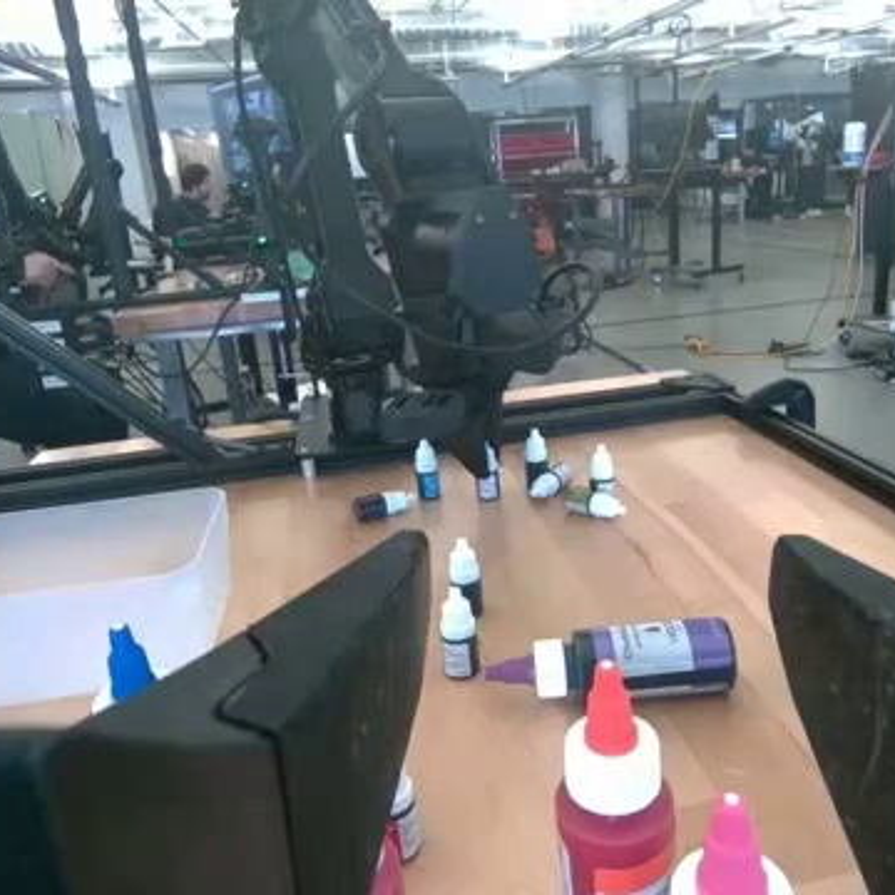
Query: Check the distance from my fingertips to the pink bottle near x=615, y=796. Answer in centimetres. Round it. Reply in plain English.
Result: 13 cm, roughly.
Query: what correction lines the end effector up with the purple bottle near x=670, y=655? horizontal and vertical
Answer in centimetres. Round it. Reply in plain English.
Result: The offset is 6 cm right and 17 cm down.
Query: Quick check: fingertips to the purple bottle near x=670, y=655, along the approach axis, how far? Answer in centimetres. Round it. Reply in plain English.
Result: 22 cm more.
